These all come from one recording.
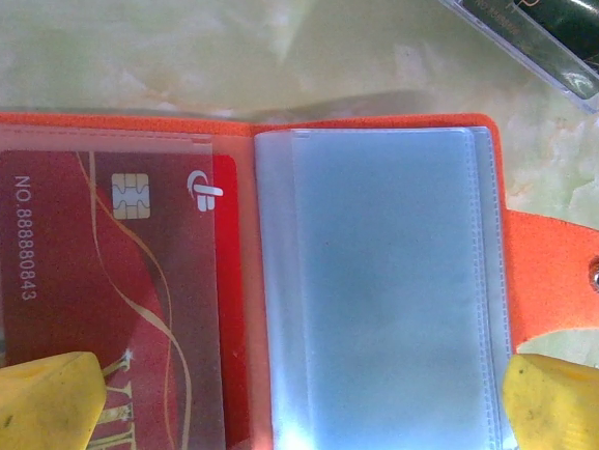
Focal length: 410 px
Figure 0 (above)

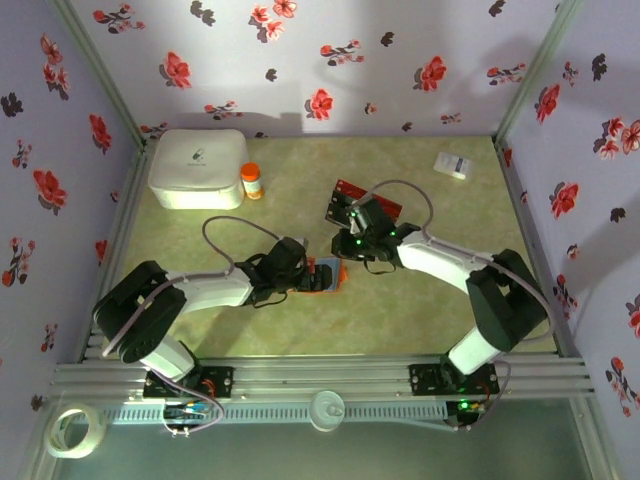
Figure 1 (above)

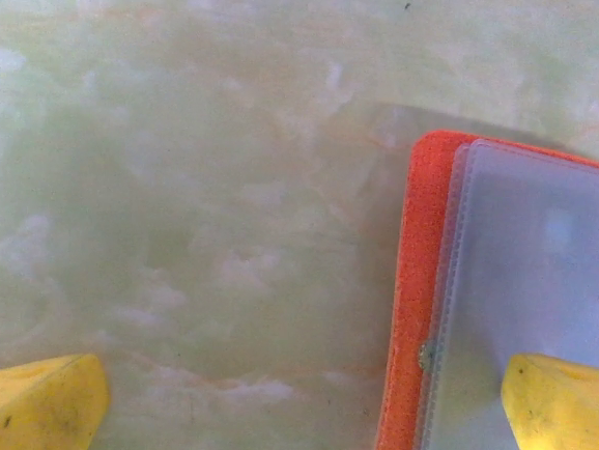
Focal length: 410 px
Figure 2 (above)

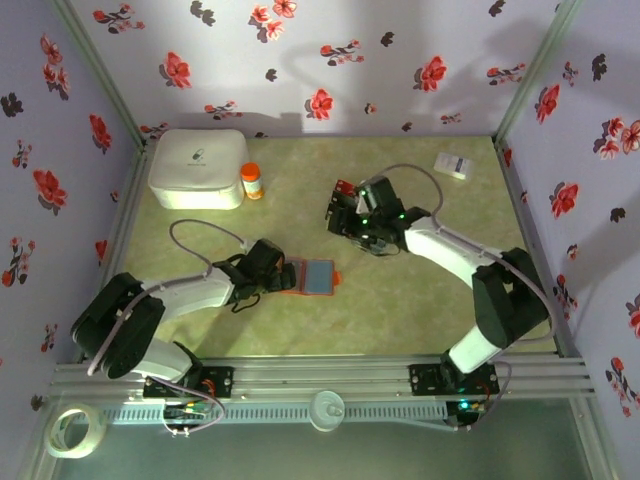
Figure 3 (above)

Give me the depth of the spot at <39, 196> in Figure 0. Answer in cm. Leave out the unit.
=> 9.0
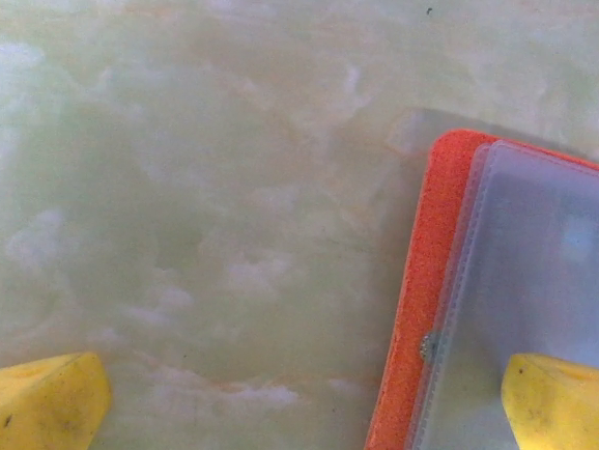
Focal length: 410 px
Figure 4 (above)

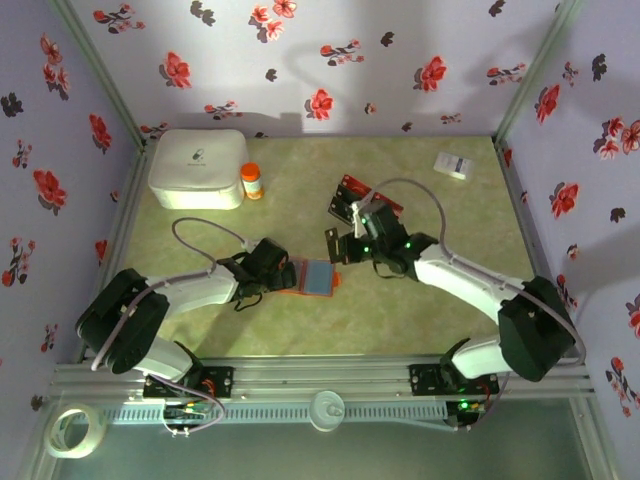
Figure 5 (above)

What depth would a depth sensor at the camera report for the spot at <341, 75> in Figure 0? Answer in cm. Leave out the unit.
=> 13.6
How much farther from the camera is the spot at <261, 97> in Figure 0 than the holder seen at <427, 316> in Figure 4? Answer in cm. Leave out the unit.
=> 2.4
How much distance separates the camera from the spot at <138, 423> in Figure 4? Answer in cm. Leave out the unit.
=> 9.5
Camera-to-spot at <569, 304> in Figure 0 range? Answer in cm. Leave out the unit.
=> 12.2
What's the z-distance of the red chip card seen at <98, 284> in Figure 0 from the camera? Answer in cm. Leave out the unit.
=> 9.4
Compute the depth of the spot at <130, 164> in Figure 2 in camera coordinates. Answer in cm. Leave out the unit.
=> 9.6
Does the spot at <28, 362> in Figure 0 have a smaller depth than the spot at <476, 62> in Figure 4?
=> Yes.
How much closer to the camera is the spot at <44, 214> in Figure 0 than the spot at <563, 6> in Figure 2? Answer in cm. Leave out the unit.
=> 2.9
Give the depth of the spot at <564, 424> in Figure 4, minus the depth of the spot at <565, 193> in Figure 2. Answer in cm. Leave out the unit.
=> -2.9
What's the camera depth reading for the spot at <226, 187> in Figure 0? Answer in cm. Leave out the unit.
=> 10.8
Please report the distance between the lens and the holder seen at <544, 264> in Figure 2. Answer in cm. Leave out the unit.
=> 10.3
